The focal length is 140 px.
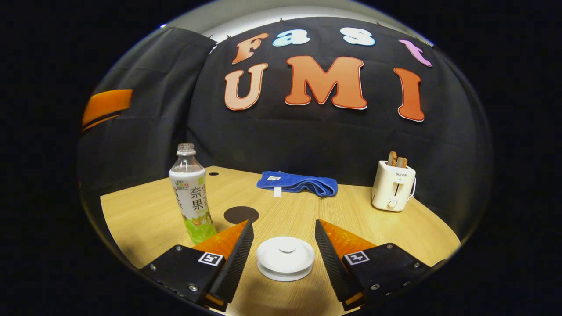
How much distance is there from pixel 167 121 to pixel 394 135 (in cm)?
127.3

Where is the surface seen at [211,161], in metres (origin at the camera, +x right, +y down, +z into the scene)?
(-0.462, -0.003, 0.837)

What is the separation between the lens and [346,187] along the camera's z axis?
1.838 feet

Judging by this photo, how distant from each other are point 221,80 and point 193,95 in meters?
0.334

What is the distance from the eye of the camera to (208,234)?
7.30 inches

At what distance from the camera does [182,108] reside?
77.1cm

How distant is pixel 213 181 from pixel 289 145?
0.388 m

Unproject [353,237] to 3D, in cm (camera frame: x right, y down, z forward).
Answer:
(6.3, 7.5, 9.6)

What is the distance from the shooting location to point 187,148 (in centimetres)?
16.6

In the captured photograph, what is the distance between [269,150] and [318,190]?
32.4 centimetres

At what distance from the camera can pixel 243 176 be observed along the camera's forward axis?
2.189 ft

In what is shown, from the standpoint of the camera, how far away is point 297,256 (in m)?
0.132

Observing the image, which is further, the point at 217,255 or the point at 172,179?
the point at 172,179

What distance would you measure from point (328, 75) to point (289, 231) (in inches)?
26.64

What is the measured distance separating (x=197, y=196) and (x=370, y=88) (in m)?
0.690

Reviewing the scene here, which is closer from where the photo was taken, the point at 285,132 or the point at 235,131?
the point at 285,132

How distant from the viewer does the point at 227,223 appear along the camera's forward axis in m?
0.282

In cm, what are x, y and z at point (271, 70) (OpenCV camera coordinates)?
(-5.9, -54.9, 59.1)

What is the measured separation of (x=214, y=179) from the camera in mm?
586

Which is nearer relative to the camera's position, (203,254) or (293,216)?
(203,254)

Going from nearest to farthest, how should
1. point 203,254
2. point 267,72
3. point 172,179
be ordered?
point 203,254 → point 172,179 → point 267,72

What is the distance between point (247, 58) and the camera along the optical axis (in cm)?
63.4

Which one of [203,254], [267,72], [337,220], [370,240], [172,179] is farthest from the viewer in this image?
[267,72]
